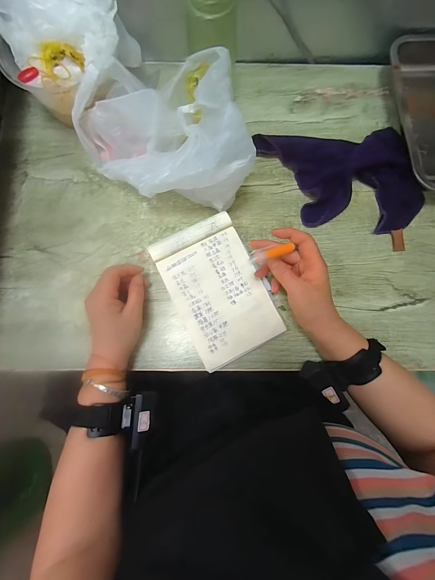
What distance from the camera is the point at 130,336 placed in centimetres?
32.4

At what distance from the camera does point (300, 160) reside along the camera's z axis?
409mm

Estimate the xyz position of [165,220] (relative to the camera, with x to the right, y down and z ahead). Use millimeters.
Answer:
(-83, -112, 403)

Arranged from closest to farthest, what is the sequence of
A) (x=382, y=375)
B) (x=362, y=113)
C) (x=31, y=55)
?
(x=382, y=375), (x=31, y=55), (x=362, y=113)

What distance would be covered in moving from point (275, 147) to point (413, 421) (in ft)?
1.40

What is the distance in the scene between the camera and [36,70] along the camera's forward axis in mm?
363

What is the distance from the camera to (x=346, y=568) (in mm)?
152

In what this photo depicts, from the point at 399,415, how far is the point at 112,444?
1.123 ft

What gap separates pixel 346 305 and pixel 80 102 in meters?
0.47

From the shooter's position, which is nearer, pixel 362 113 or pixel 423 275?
pixel 423 275

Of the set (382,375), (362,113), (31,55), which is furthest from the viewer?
(362,113)

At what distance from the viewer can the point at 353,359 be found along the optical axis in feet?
1.03

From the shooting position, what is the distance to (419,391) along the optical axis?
0.984 feet

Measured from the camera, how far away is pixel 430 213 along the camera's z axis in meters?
0.42

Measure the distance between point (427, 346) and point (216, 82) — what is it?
1.509 ft

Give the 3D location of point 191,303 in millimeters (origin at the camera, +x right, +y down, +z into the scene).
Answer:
(-37, 20, 368)

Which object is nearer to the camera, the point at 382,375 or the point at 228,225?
the point at 382,375

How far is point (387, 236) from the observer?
40.4 cm

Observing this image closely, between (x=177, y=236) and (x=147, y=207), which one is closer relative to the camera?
(x=177, y=236)

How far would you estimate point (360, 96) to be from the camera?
0.46 metres

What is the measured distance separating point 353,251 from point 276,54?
0.39 m

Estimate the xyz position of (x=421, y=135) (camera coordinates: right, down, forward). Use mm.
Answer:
(389, -296, 480)

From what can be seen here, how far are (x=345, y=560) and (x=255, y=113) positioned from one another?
0.56 m
